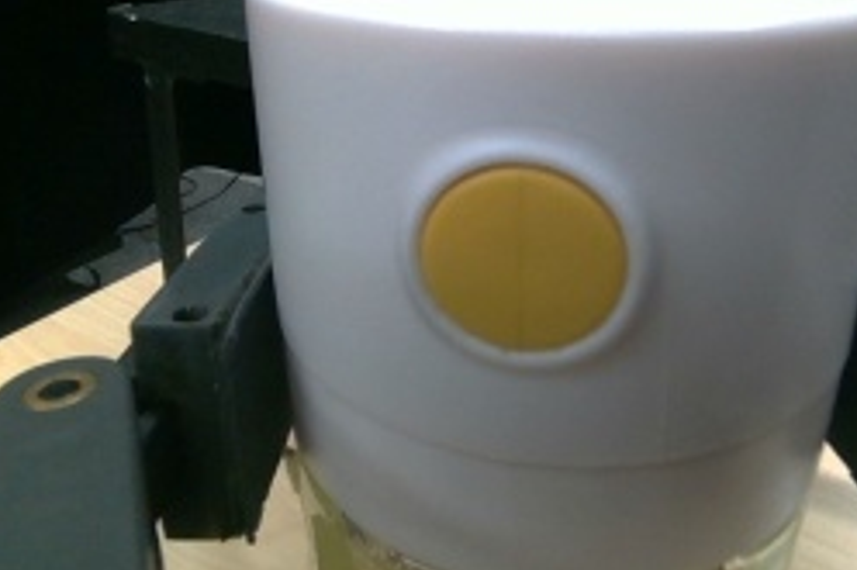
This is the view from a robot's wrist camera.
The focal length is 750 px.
> Set the gripper width for the yellow button: how wide is it, in centimetres? Just the number.
1.6
> From the camera, how far is the yellow button, in centimetres? Just the number.
5.6
